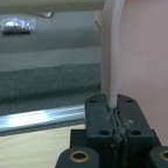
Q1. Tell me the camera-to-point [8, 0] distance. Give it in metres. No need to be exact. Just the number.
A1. 1.3

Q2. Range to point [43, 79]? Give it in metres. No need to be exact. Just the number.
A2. 1.5

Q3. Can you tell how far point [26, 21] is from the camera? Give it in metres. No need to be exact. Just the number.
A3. 2.0

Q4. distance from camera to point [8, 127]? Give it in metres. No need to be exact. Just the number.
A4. 1.2

